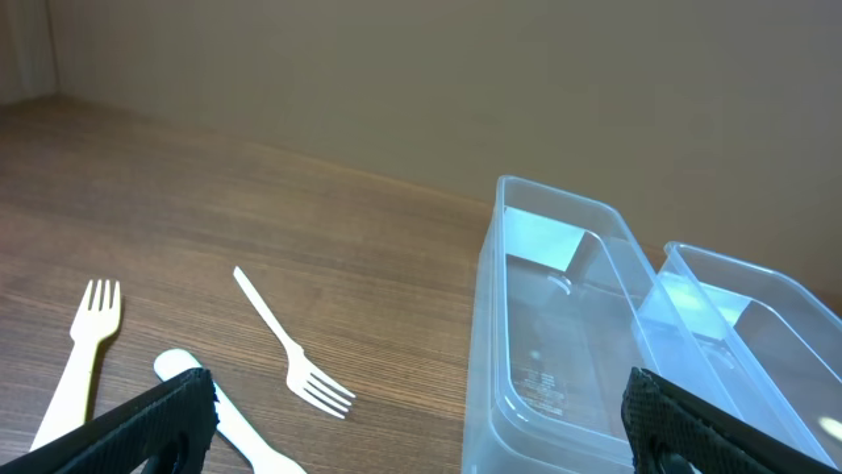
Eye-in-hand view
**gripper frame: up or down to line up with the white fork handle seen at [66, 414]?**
It's down in the gripper's frame.

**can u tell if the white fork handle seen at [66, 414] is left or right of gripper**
Looks like left.

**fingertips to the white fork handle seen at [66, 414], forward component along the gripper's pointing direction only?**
That'd be 0.094 m.

